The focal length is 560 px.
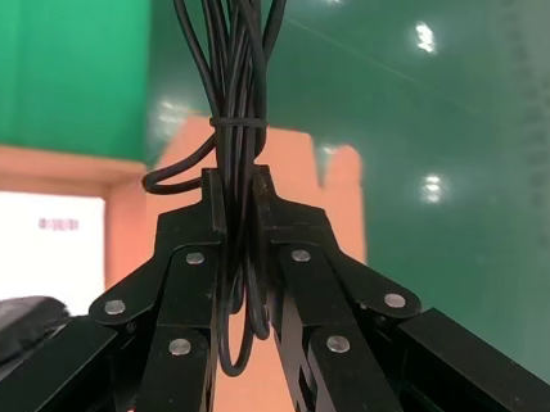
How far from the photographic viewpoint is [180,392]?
81mm

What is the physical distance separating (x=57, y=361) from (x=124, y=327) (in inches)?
0.52

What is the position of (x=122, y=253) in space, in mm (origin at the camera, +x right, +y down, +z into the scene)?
(-109, 34, 393)

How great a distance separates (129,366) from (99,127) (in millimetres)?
358

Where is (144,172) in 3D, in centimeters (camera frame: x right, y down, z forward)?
(-9.3, -2.4, 39.0)

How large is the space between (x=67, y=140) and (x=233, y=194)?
0.302 metres

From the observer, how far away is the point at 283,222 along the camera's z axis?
0.426ft

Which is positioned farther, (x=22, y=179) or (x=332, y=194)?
(x=332, y=194)

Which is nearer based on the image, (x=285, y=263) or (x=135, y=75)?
(x=285, y=263)

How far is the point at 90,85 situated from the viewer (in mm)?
425

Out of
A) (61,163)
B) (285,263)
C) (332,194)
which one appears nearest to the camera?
(285,263)

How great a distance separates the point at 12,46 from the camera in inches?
14.96

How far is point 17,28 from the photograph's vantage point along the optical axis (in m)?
0.384

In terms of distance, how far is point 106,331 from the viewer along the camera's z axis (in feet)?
0.308

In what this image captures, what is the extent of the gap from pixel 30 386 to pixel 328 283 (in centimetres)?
5.5

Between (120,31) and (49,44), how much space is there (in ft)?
0.224

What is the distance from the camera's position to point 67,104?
408mm

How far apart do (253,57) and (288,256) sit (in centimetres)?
5.1

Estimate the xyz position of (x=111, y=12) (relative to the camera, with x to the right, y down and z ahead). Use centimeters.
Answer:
(-13.6, -16.2, 44.7)

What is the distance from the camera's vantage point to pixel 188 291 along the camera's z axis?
0.104 meters

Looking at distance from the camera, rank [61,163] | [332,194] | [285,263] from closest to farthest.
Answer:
[285,263] → [61,163] → [332,194]

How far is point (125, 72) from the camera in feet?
1.480

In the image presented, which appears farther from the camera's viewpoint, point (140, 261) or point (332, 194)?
point (332, 194)
